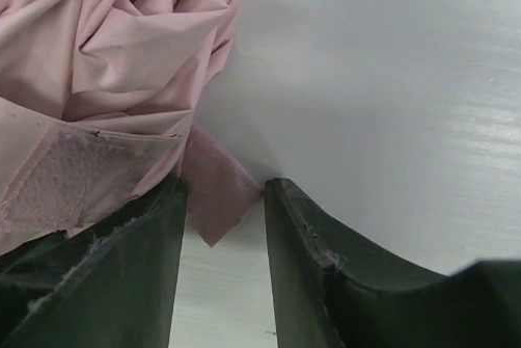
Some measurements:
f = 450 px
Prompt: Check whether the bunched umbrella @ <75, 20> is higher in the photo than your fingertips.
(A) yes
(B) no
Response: (A)

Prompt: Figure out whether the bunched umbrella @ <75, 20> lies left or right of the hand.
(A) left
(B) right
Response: (A)

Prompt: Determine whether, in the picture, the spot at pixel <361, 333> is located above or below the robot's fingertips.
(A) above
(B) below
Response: (B)

